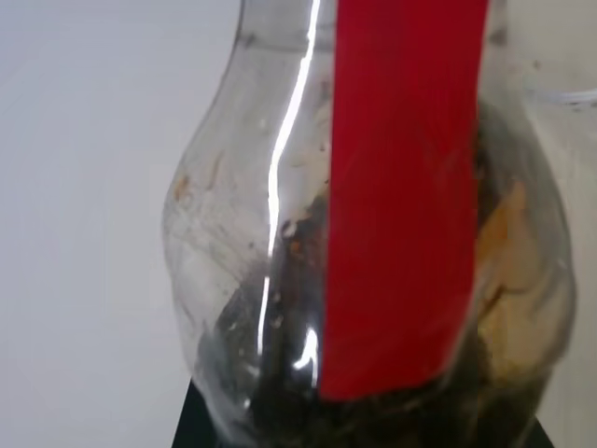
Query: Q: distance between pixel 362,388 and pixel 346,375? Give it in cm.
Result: 0.7 centimeters.
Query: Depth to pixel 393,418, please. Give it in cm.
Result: 6.1 centimeters.
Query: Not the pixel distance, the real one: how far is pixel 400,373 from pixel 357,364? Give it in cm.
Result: 1.2 centimeters.
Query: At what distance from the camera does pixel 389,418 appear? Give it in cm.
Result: 6.1 centimeters.
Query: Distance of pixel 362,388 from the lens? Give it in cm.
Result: 6.4 centimeters.
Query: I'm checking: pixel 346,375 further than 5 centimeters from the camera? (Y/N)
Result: Y.
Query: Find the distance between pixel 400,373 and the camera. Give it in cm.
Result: 7.3 centimeters.
